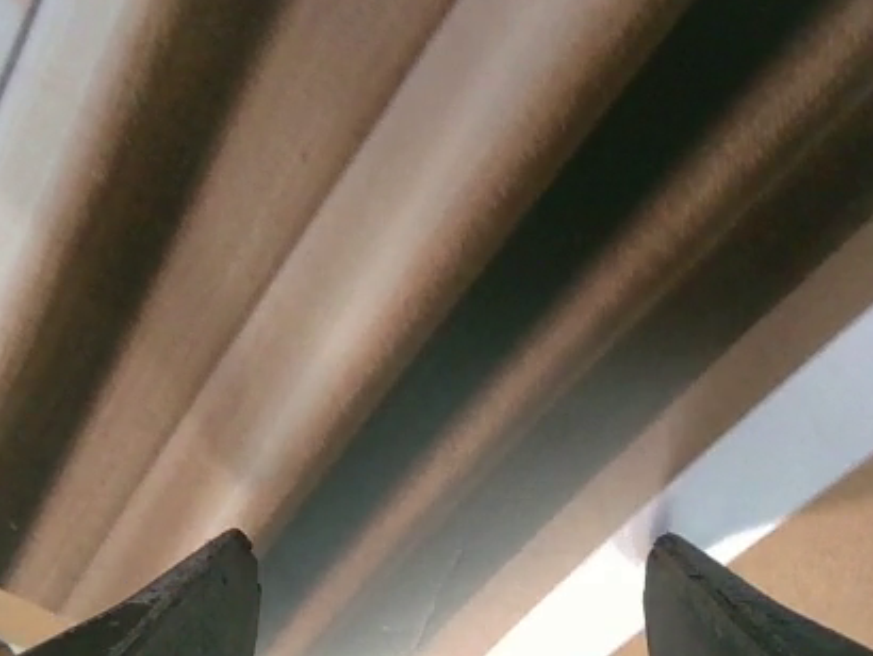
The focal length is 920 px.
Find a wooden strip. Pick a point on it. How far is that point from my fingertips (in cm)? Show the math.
Where the fingertips would meet: pixel (449, 552), depth ≈ 14.9 cm
Wooden strip: pixel (561, 15), depth ≈ 11.5 cm
Ahead = object depth - fingertip depth = 11.5 - 14.9 = -3.4 cm
Right of the fingertips ≈ 1.4 cm
Down from the fingertips ≈ -7.1 cm
Total distance = √(ahead² + right² + down²) = √((-3.4)² + 1.4² + (-7.1)²) = 8.0 cm
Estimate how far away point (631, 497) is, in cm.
15.0
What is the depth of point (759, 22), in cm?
10.8
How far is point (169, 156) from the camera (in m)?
0.14
